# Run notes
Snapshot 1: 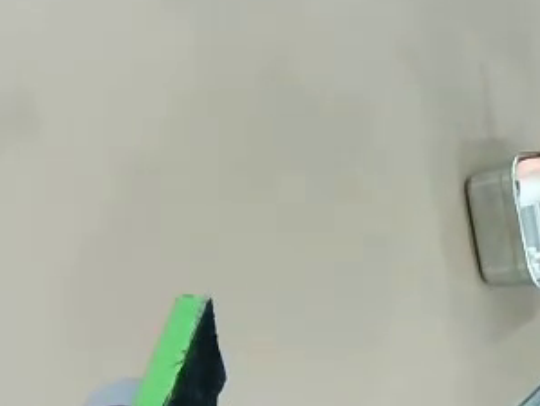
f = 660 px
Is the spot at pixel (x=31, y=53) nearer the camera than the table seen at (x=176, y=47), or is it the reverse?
The spot at pixel (x=31, y=53), I think.
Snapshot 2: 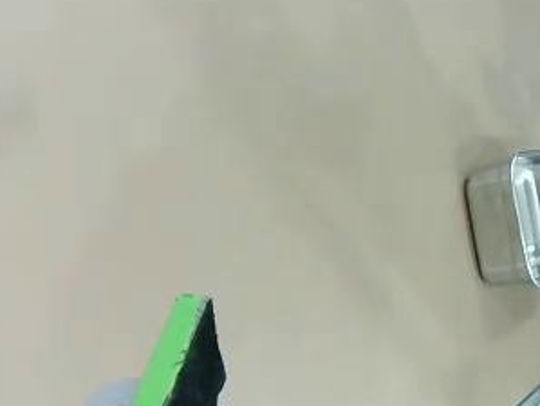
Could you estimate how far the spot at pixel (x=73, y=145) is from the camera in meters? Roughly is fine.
Close to 0.31 m.
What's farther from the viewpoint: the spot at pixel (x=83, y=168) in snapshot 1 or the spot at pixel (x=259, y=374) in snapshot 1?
The spot at pixel (x=259, y=374) in snapshot 1 is the more distant one.
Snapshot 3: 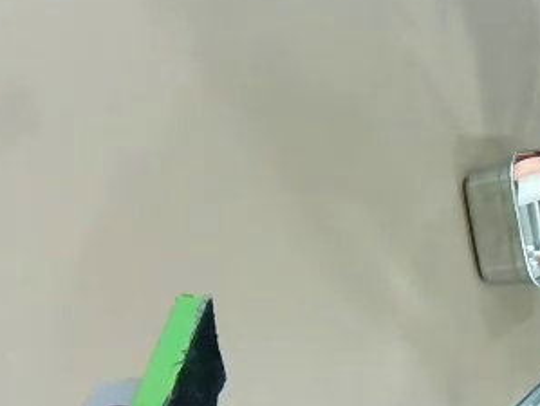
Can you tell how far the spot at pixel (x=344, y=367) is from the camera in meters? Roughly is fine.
I'd say 0.43 m.
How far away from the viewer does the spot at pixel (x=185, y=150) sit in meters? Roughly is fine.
Approximately 0.37 m.
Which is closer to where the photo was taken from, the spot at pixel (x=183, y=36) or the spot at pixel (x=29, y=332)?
Looks like the spot at pixel (x=29, y=332).
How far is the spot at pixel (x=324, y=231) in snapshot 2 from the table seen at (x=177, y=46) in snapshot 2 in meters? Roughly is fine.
Around 0.16 m.
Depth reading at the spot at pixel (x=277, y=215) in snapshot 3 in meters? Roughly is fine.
It's roughly 0.41 m from the lens.
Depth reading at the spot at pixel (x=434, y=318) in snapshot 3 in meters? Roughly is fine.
Depth: 0.52 m.
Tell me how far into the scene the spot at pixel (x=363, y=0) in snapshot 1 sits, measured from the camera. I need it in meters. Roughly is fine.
I'd estimate 0.51 m.
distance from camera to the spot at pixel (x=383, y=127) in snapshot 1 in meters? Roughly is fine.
It's 0.51 m away.
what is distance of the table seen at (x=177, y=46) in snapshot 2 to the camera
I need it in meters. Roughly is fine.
Roughly 0.37 m.
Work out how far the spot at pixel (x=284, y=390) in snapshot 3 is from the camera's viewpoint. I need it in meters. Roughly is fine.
0.39 m.
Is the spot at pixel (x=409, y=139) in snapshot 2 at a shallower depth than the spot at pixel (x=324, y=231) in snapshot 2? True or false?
false
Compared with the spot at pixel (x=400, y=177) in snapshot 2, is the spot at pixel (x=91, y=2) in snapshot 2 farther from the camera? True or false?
false
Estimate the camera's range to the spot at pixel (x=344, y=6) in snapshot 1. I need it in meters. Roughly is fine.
Depth: 0.49 m.
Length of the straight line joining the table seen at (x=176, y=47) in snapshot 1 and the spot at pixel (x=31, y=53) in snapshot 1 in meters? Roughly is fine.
About 0.09 m.
